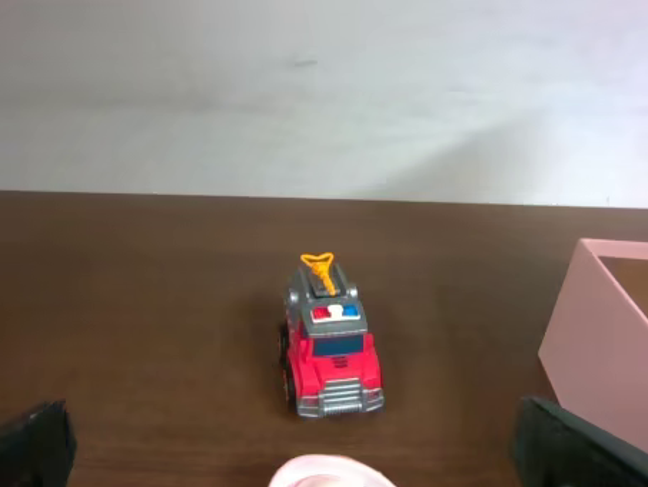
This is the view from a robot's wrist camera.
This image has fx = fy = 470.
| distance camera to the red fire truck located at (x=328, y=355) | 29.8 cm |
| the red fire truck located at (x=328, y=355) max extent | 10.8 cm |
